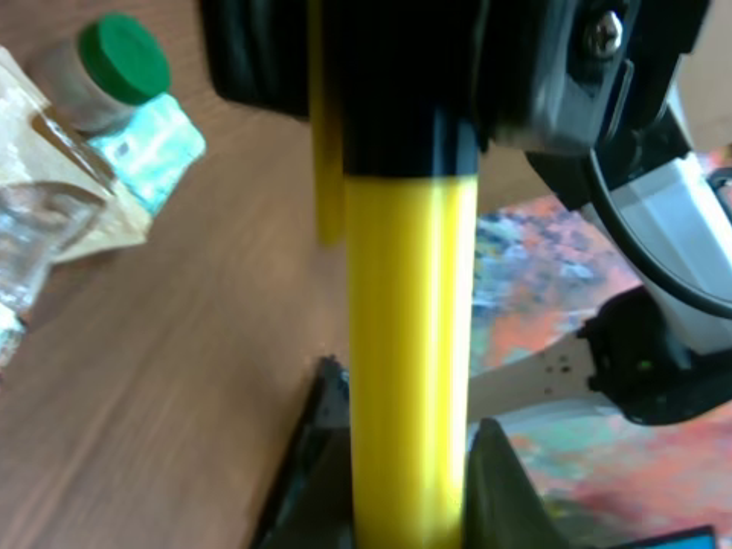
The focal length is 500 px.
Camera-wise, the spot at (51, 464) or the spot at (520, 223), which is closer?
The closer one is the spot at (51, 464).
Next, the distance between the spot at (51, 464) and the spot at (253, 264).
About 306mm, straight-line.
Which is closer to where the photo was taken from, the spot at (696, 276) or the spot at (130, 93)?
That's the spot at (696, 276).
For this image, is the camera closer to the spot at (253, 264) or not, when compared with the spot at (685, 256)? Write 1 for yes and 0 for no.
0
